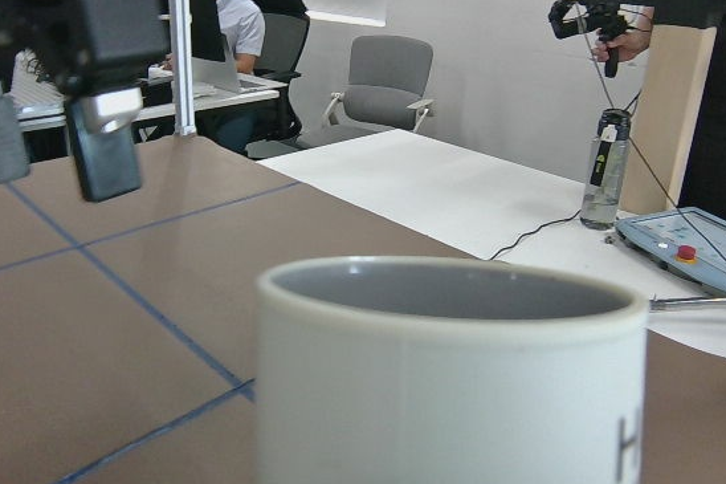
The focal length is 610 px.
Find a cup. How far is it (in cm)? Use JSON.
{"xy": [416, 375], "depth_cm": 10.9}
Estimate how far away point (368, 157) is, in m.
1.62
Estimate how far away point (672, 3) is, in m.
1.18
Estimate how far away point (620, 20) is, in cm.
127.9
